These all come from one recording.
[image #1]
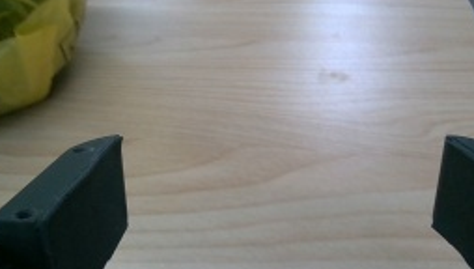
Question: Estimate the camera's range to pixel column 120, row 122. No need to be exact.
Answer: 22 cm or so.

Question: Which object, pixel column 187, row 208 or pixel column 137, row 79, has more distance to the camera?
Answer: Pixel column 137, row 79 is deeper.

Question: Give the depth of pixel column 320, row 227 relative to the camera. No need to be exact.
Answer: It's about 17 cm away.

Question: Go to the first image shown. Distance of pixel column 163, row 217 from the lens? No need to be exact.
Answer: Close to 18 cm.

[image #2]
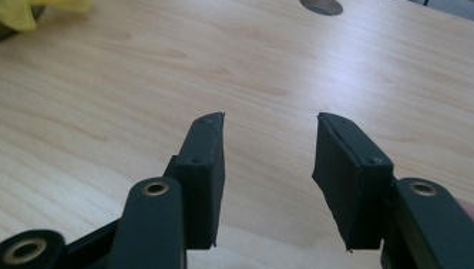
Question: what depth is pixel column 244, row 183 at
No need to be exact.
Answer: Close to 18 cm.

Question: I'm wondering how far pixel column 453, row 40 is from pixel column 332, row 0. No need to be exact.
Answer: Around 14 cm, point to point.

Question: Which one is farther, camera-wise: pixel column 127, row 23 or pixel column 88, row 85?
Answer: It's pixel column 127, row 23.

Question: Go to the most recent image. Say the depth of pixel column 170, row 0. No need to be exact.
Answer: Estimated at 29 cm.

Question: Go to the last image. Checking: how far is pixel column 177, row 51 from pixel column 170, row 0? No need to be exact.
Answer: Estimated: 8 cm.

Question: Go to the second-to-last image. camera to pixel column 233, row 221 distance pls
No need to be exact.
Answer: Somewhere near 17 cm.

